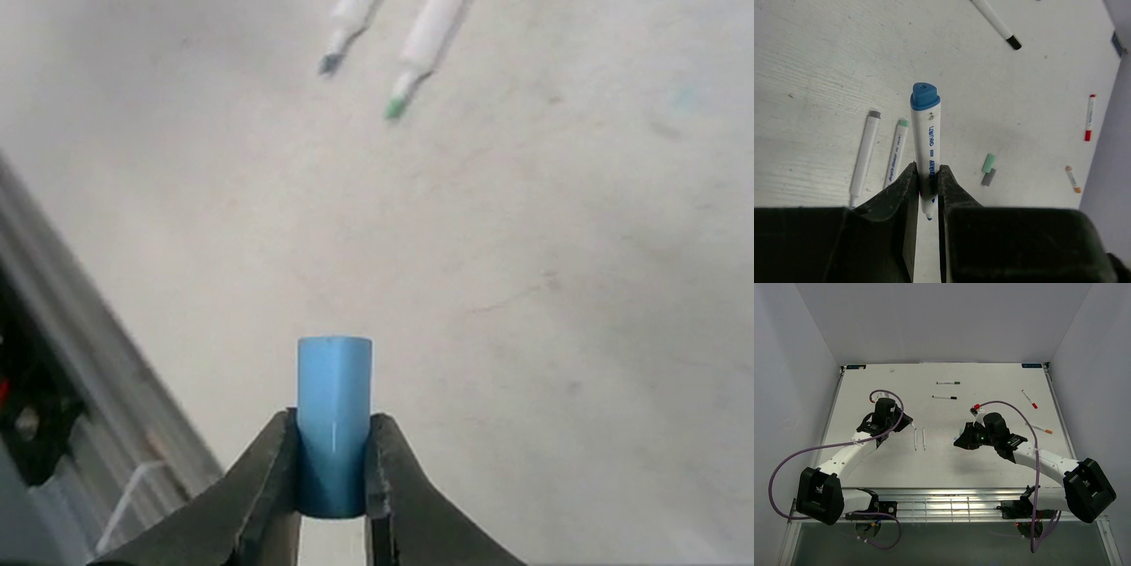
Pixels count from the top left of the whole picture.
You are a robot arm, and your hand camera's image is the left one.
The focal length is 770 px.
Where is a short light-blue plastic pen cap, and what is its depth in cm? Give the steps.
Pixel: (334, 392)
Endpoints: (330, 517), (336, 336)
Size in the image = sqrt((336 - 330)**2 + (517 - 336)**2) = 181 px
True size ~ 3.1 cm
Depth = focal length * true size / size in the image = 770 * 3.1 / 181 = 13.2 cm
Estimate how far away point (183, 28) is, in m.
0.363
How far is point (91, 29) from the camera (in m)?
0.418
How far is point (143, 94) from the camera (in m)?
0.383
